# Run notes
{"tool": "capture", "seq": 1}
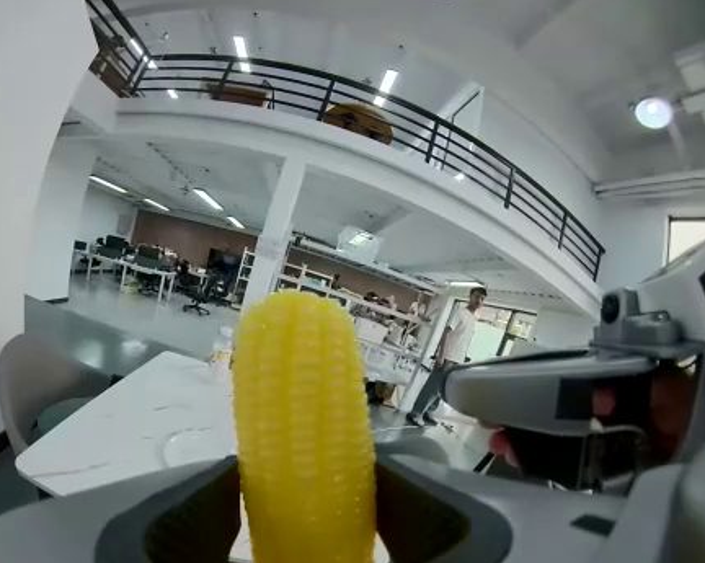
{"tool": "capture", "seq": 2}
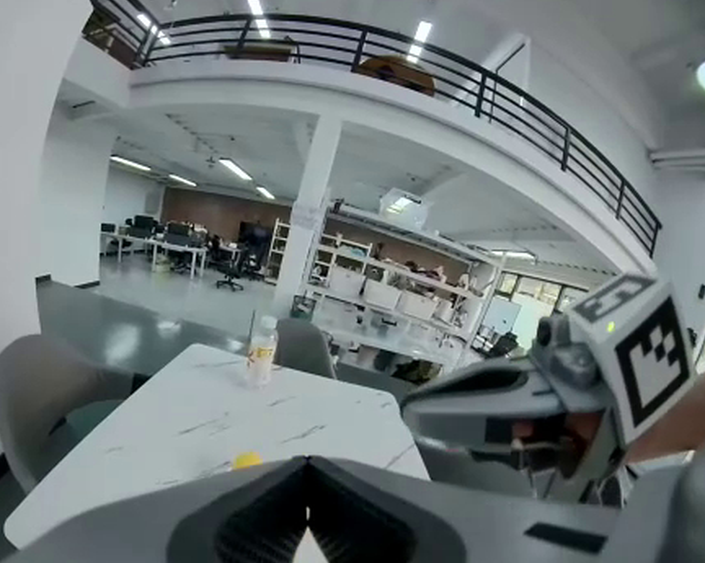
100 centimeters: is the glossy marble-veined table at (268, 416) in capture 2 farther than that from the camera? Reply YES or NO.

NO

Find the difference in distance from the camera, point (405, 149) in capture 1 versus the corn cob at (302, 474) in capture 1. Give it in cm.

Around 304 centimeters deeper.

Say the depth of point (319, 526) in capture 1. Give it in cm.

That's 6 centimeters.

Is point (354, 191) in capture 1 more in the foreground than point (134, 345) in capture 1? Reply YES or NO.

NO

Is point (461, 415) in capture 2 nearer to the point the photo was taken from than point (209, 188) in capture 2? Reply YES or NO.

YES

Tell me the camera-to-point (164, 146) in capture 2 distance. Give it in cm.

Close to 366 centimeters.

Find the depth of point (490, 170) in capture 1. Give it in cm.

Maybe 307 centimeters.

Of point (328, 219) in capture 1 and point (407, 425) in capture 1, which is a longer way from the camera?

Point (328, 219) in capture 1 sits farther back.

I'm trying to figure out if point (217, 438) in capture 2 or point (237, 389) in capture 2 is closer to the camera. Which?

That would be point (217, 438) in capture 2.

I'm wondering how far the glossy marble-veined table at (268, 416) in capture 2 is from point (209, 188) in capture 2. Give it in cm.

597 centimeters or so.

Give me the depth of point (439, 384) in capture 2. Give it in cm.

17 centimeters, roughly.

